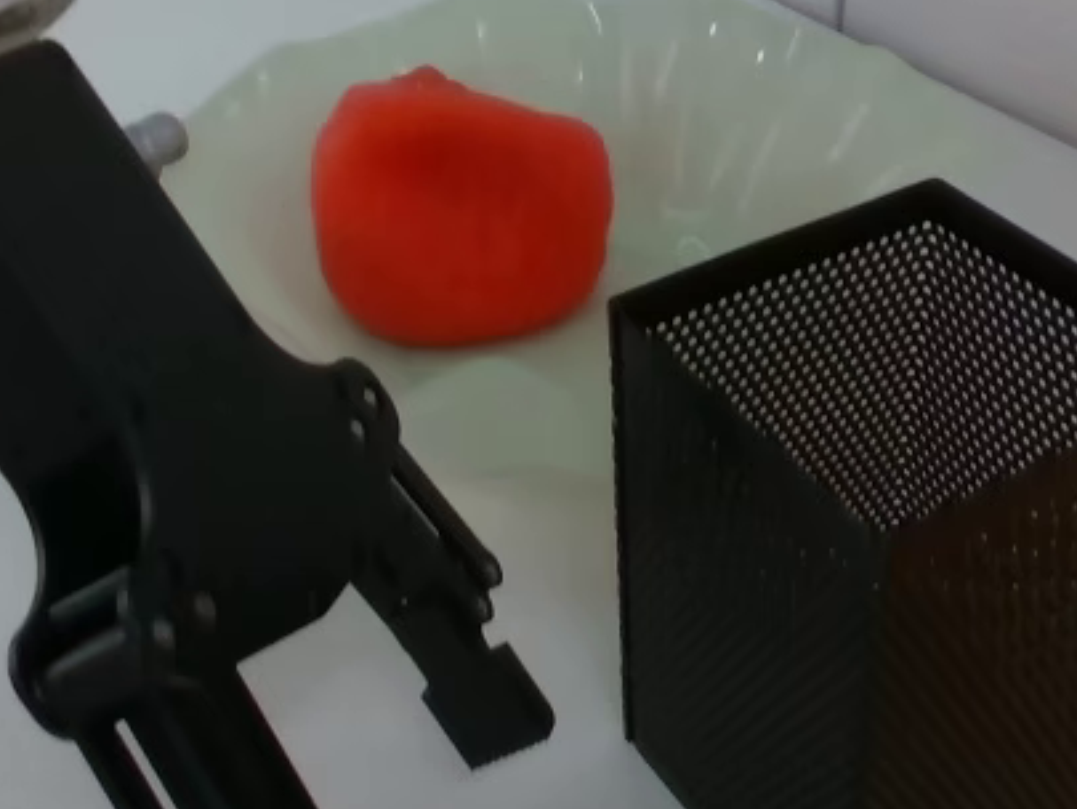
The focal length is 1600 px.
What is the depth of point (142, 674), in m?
0.21
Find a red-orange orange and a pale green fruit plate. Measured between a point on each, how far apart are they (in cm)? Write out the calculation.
Red-orange orange: pixel (456, 208), depth ≈ 42.5 cm
Pale green fruit plate: pixel (761, 102), depth ≈ 49.0 cm
Difference in the image plane ≈ 9.9 cm
Depth difference = 49.0 − 42.5 = 6.5 cm
Total distance = √(difference in the image plane² + depth difference²) = √(9.9² + 6.5²) = 11.8 cm
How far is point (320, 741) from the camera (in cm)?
34.0
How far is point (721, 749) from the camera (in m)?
0.29
